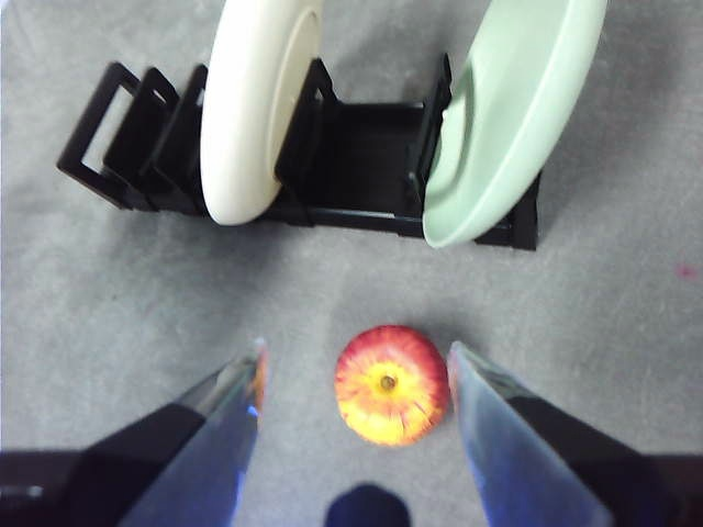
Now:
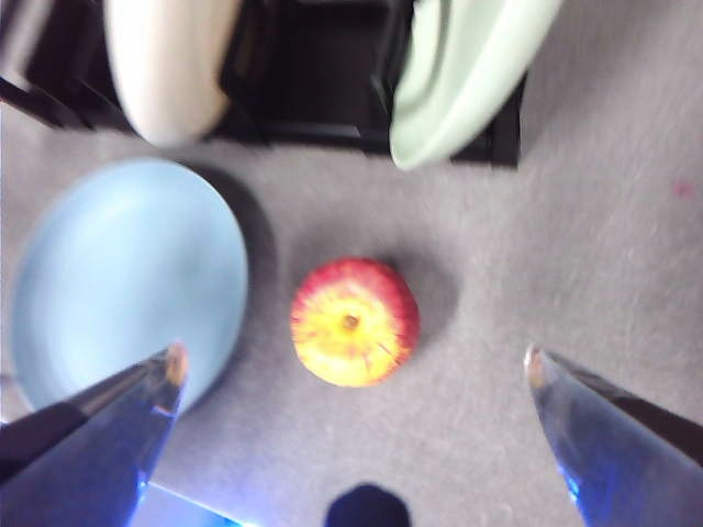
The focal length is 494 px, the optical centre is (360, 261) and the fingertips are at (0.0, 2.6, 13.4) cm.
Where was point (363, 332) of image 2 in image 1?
[400, 392]
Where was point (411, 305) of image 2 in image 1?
[443, 369]
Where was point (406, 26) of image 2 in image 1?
[436, 130]
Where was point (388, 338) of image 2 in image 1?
[422, 398]
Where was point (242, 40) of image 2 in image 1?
[295, 139]
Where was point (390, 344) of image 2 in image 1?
[424, 403]
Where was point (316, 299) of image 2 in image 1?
[358, 360]
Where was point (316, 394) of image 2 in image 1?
[352, 456]
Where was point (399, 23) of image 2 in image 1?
[431, 127]
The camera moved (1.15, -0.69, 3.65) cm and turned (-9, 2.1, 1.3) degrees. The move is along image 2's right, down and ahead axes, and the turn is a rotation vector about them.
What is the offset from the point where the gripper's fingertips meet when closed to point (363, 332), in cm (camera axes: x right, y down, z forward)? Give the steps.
In image 1: (400, 392)
Lens distortion: small
With the camera's turn undone = (400, 392) rotated by (9, -2.1, -1.3) degrees = (383, 311)
Disparity in y = 311 − 332 = -21 px
Pixels from centre = 311 − 261 = 50 px
Depth = (focal length × move down − pixels from centre × move ahead) / disparity = (494 × (-0.69) − 50 × 3.65) / (-21) = (-340.86 − 182.5) / (-21) = -523.36 / (-21) = 24.9 cm
Right of the camera = (x − centre x) × depth / focal length = (363 − 360) × 24.9 / 494 = 0.2 cm
Down from the camera = (y − centre y) × depth / focal length = (332 − 261) × 24.9 / 494 = 3.6 cm
Offset = (right, down, depth) − fingertips = (0.2, 3.6, 24.9) − (0.0, 2.6, 13.4) = (0.2, 1.0, 11.5) cm
Would the fingertips close on that exact spot? no
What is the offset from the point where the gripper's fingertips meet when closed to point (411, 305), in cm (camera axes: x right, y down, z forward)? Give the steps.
In image 1: (443, 369)
Lens distortion: small
With the camera's turn undone = (443, 369) rotated by (9, -2.1, -1.3) degrees = (424, 288)
Disparity in y = 288 − 305 = -17 px
Pixels from centre = 288 − 261 = 27 px
Depth = (focal length × move down − pixels from centre × move ahead) / disparity = (494 × (-0.69) − 27 × 3.65) / (-17) = (-340.86 − 98.55) / (-17) = -439.41 / (-17) = 25.8 cm
Right of the camera = (x − centre x) × depth / focal length = (411 − 360) × 25.8 / 494 = 2.7 cm
Down from the camera = (y − centre y) × depth / focal length = (305 − 261) × 25.8 / 494 = 2.3 cm
Offset = (right, down, depth) − fingertips = (2.7, 2.3, 25.8) − (0.0, 2.6, 13.4) = (2.7, -0.3, 12.4) cm
Would the fingertips close on that exact spot? no
